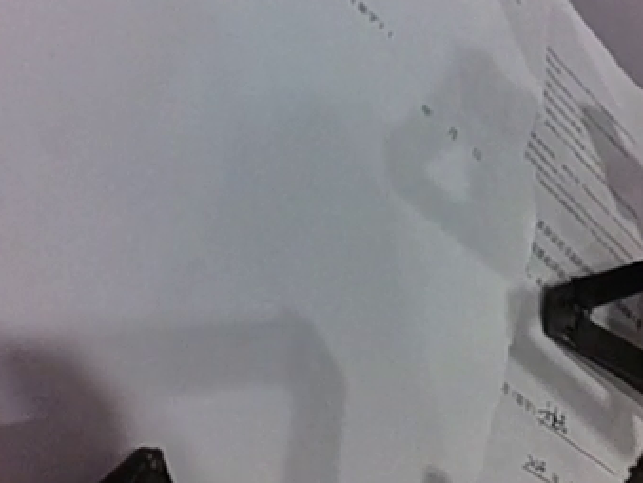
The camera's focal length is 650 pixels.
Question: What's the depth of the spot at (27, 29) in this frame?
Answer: about 12.0 centimetres

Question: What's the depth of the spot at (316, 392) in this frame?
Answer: about 13.6 centimetres

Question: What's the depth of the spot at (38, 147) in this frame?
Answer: about 11.5 centimetres

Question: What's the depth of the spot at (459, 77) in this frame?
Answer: about 21.0 centimetres

